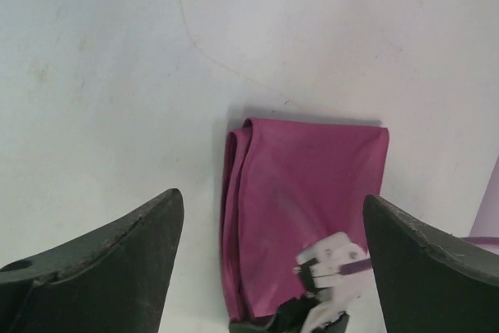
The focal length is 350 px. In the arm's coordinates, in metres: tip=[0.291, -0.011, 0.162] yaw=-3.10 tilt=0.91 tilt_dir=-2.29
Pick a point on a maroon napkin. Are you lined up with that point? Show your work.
Maroon napkin: at (303, 167)
Spot straight below the gripper: (134, 141)
Offset right in the image ~ 0.174 m
Offset up in the image ~ -0.055 m
Image right, in the arm's axes = (cos(yaw), sin(yaw)) = (cos(-3.10), sin(-3.10)) = (-0.999, -0.042)
Image up, in the arm's axes = (-sin(yaw), cos(yaw)) = (0.042, -0.999)
Move = offset right * image right + offset up * image up = 0.174 * (-0.999, -0.042) + (-0.055) * (0.042, -0.999) = (-0.176, 0.048) m
Target = tip + move = (0.291, -0.011) + (-0.176, 0.048) = (0.115, 0.037) m
Length of the move = sqrt((-0.176)**2 + 0.048**2) = 0.182 m
Lined up (within 0.02 m)? 0.182 >= 0.02, so no
